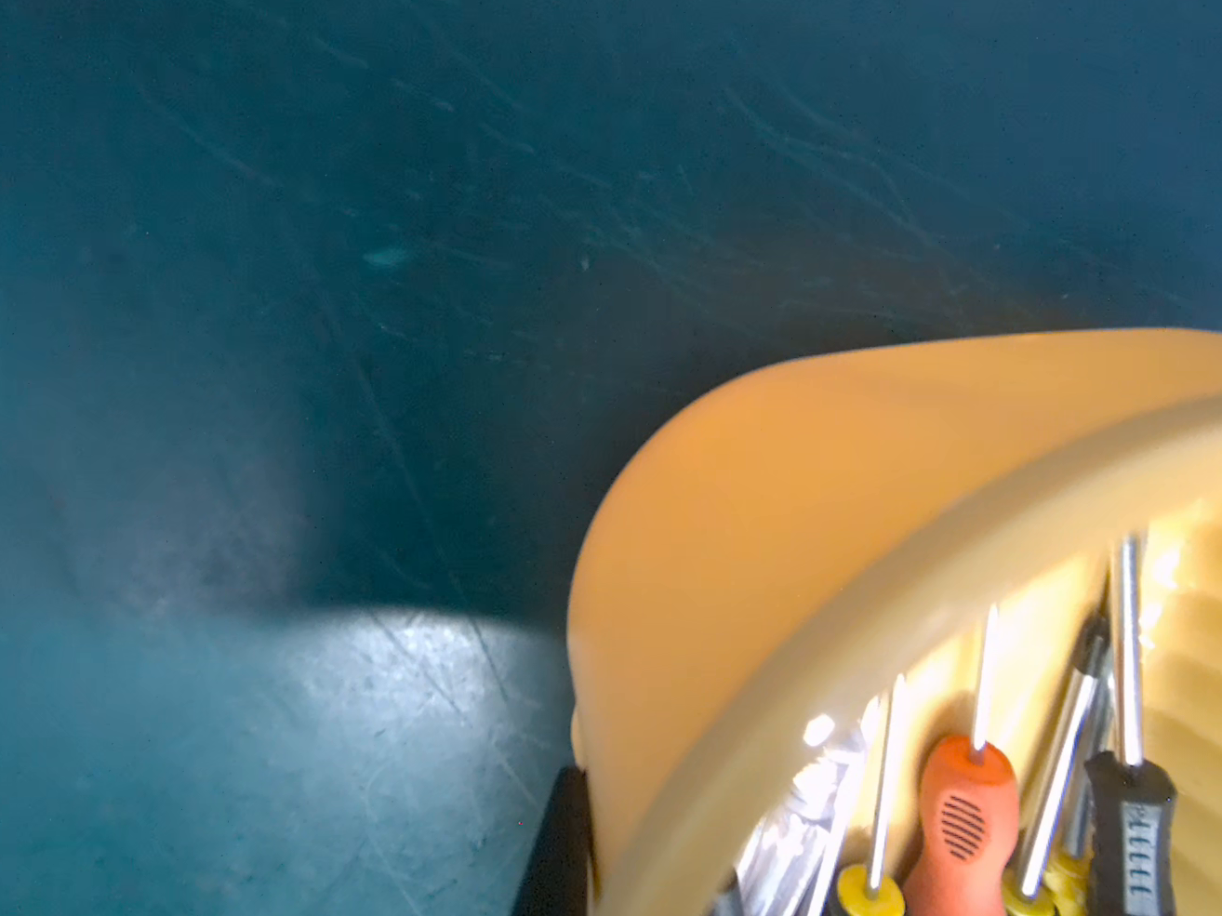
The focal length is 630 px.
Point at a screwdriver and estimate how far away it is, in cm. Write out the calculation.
Location: (968, 804)
Endpoints: (926, 765), (1013, 773)
Size in pixels = sqrt((1013 - 926)^2 + (773 - 765)^2) = 87 px
True size ≈ 1.7 cm
Depth = focal length * true size / size in pixels = 630 * 1.7 / 87 = 12.3 cm
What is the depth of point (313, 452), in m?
0.090
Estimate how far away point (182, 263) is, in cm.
7.9
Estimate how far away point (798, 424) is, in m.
0.084
